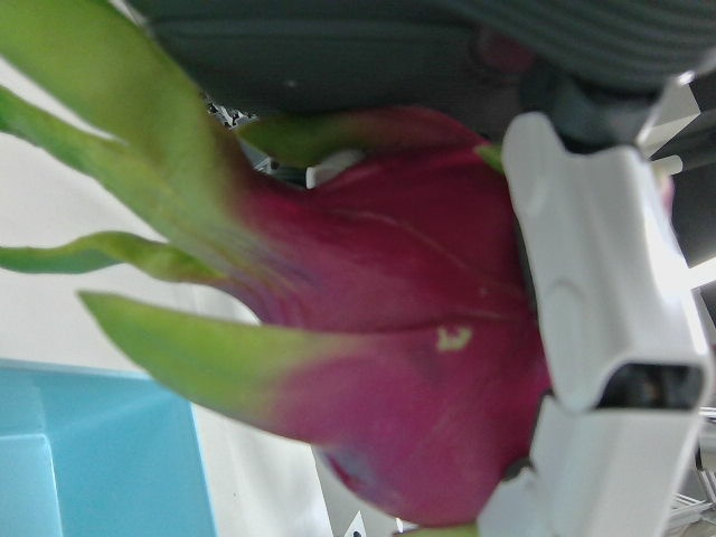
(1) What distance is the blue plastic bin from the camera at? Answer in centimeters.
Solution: 36.0cm
